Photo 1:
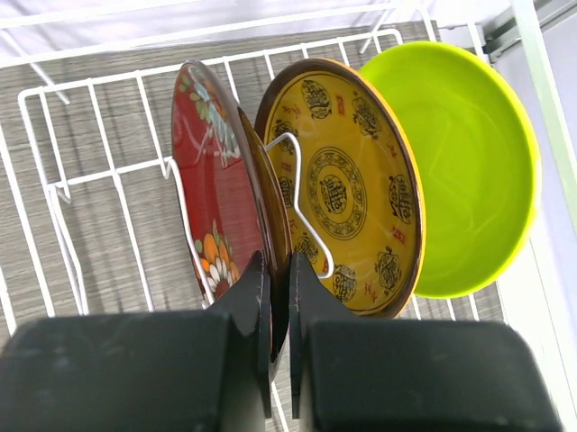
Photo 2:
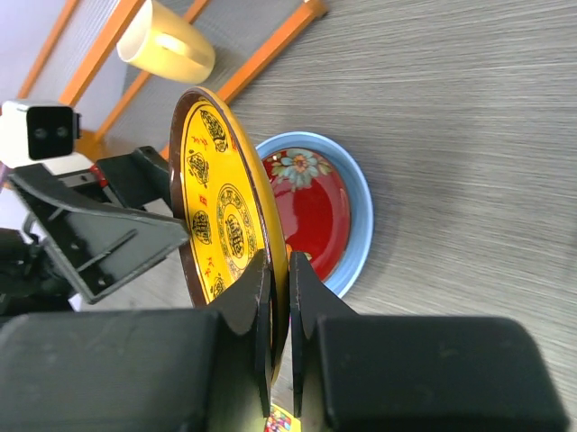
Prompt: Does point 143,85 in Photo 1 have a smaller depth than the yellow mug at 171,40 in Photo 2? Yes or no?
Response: Yes

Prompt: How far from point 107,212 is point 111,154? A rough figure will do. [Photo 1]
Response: 0.04 metres

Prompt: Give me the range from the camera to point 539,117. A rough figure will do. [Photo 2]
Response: 0.27 metres

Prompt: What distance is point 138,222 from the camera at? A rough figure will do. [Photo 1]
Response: 0.25 metres

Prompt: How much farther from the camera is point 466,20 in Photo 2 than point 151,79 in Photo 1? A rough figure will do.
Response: 0.05 metres

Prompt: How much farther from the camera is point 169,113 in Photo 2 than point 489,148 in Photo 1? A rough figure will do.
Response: 0.37 metres

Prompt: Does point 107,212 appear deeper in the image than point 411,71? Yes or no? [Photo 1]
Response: Yes

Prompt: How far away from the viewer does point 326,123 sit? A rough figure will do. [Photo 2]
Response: 0.38 metres

